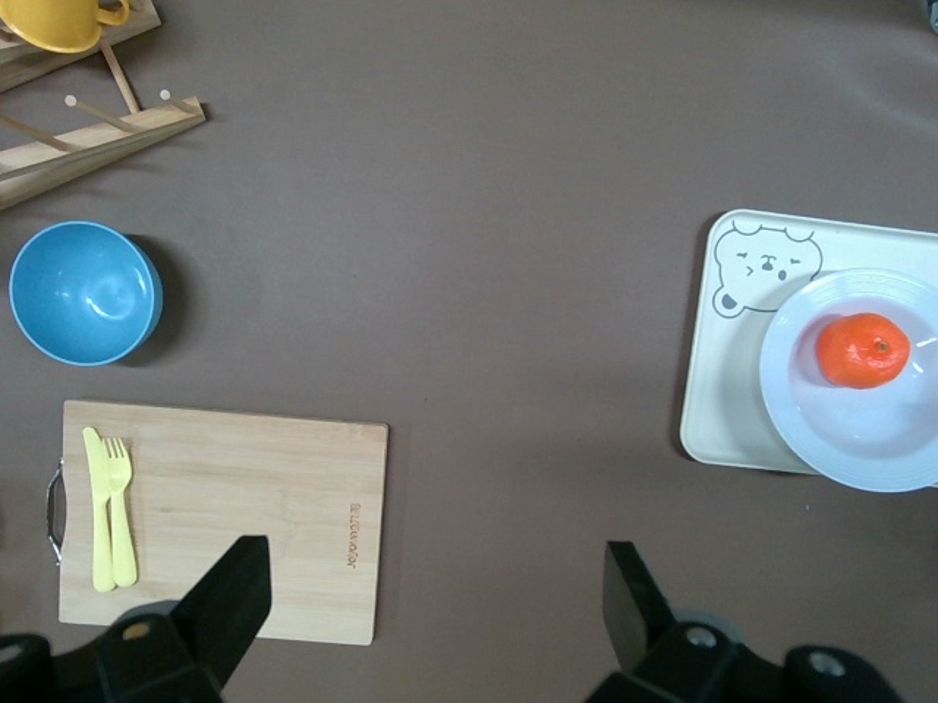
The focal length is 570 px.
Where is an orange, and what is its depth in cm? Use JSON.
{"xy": [861, 350], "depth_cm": 54.3}
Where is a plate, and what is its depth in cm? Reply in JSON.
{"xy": [871, 440], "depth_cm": 60.7}
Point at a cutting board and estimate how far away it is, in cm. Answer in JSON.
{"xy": [220, 476], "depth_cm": 58.5}
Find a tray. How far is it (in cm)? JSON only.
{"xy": [764, 255], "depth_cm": 58.9}
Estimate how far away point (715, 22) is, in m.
0.572
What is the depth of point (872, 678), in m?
0.095
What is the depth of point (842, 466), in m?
0.599
